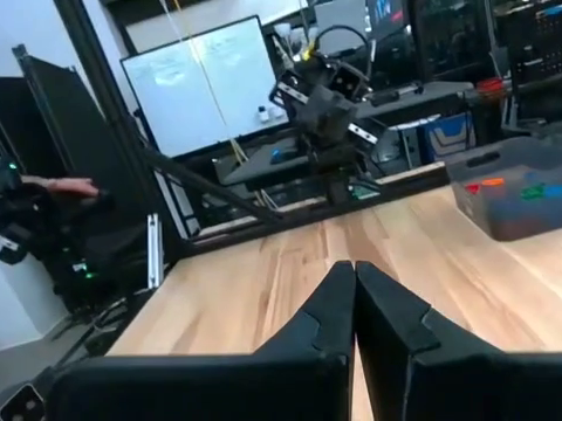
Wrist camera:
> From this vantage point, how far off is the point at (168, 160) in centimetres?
Roughly 76.9 centimeters.
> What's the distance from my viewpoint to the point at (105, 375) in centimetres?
Estimated at 3.7 centimeters.
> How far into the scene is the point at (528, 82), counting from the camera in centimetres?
206.3 centimeters or so.
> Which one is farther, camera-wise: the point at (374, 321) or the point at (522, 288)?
Probably the point at (522, 288).
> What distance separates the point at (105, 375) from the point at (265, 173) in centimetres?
About 115.3 centimeters, straight-line.
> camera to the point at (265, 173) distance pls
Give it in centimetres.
It's roughly 118.2 centimeters from the lens.
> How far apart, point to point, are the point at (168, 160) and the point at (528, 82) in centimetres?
My estimate is 220.3 centimeters.
